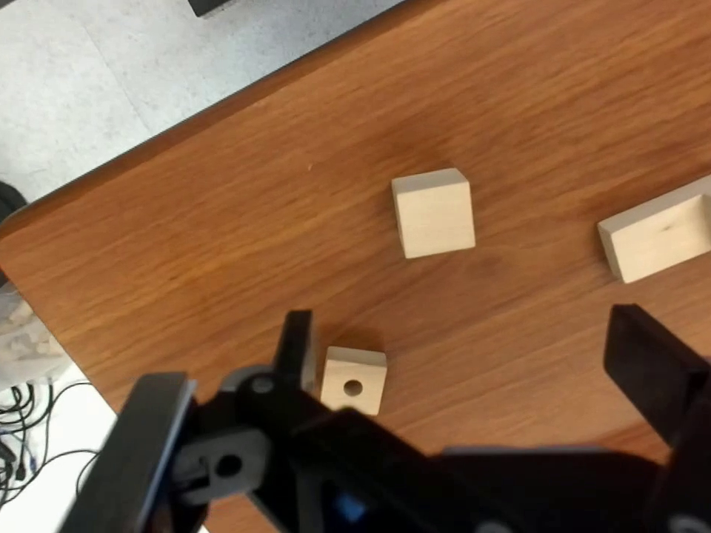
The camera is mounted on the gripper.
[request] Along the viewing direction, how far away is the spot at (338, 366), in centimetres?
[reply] Around 26.7 cm
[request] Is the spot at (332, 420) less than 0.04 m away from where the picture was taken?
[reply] No
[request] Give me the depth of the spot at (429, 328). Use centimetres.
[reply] Around 27.4 cm
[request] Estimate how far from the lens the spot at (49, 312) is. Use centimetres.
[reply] Around 27.5 cm
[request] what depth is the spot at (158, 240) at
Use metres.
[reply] Around 0.259 m
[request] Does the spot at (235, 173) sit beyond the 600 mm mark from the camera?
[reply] No
